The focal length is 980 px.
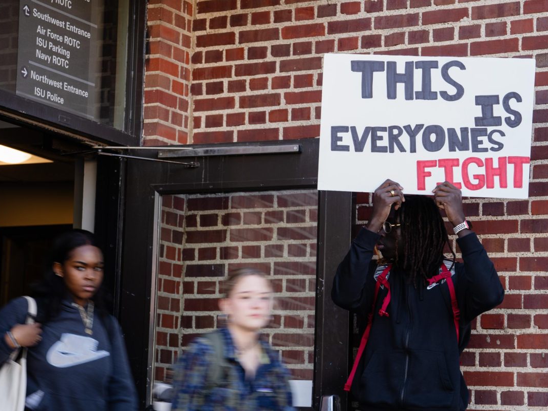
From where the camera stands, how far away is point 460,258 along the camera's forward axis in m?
4.96

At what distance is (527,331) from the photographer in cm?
476

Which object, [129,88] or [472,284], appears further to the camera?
[129,88]

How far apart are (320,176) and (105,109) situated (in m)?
1.50

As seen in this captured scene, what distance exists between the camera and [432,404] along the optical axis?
4.16m

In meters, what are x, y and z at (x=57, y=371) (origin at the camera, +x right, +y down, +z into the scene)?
(-0.81, 0.62, 3.65)

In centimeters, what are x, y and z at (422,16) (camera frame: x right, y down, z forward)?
(78, -99, 519)

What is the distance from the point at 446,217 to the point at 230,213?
3.81 ft

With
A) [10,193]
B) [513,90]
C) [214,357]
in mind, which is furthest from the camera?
[10,193]

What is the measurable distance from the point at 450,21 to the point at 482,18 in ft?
0.54

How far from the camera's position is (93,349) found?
150 inches

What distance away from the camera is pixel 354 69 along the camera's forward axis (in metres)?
4.53

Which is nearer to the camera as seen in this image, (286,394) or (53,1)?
(286,394)

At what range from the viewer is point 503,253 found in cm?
485

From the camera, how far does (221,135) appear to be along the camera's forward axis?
5.54 m

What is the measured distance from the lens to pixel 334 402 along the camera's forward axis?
4621 millimetres

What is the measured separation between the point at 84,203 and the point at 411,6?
2098mm

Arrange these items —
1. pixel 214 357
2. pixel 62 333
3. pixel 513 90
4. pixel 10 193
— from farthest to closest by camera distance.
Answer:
pixel 10 193
pixel 513 90
pixel 62 333
pixel 214 357

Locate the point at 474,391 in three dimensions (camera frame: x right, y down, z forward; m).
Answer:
(0.98, 0.90, 4.80)

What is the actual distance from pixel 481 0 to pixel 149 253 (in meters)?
2.18

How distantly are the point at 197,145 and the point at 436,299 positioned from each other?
5.33 feet

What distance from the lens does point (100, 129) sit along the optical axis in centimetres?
520
